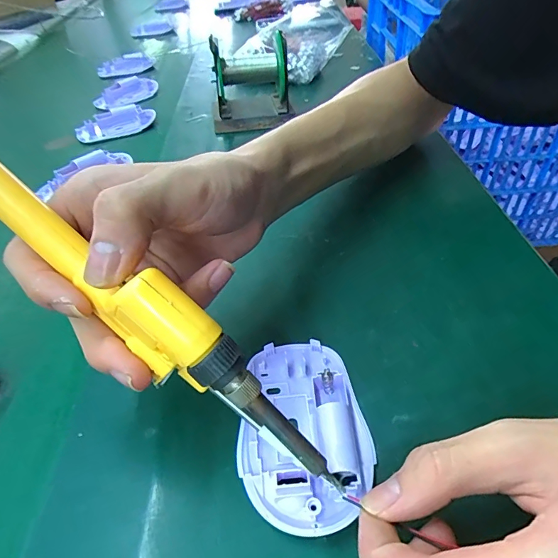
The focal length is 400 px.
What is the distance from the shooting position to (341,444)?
17.8 centimetres

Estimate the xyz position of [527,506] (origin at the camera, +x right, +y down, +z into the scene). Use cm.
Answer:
(8.5, 7.8, 13.8)

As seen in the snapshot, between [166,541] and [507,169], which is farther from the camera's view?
[507,169]

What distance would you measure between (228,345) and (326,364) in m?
0.093

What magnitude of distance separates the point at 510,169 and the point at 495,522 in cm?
66.0

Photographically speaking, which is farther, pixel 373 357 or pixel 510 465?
pixel 373 357

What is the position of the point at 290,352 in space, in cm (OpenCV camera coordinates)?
(0.6, 4.3, 23.4)

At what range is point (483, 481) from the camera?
0.478 feet

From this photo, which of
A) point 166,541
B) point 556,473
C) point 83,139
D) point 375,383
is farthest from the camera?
point 83,139

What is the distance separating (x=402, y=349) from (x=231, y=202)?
13.1 centimetres

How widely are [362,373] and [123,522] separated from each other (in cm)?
13.4

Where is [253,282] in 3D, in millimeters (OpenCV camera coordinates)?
(-18, 2, 280)

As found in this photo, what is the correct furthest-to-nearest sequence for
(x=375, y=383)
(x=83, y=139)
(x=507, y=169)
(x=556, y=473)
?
(x=507, y=169)
(x=83, y=139)
(x=375, y=383)
(x=556, y=473)

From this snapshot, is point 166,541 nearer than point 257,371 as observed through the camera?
Yes

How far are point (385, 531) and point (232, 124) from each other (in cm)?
41.7

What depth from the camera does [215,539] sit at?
0.172 meters

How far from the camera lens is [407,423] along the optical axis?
0.658 feet

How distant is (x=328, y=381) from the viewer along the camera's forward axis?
8.19 inches

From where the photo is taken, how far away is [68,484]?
18.8 cm

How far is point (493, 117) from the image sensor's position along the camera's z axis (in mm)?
344

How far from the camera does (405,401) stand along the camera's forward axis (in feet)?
0.689

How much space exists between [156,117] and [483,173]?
1.694 ft

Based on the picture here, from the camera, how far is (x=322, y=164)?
267 millimetres
